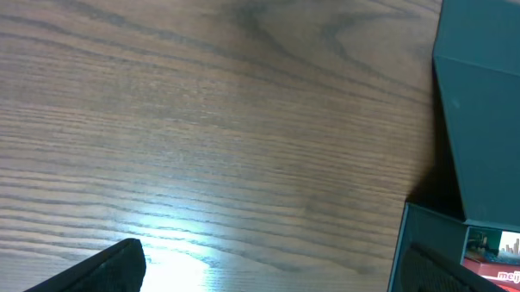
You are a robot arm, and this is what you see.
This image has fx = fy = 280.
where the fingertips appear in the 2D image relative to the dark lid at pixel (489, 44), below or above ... Below.
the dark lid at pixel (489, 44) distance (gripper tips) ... 36.7 cm.
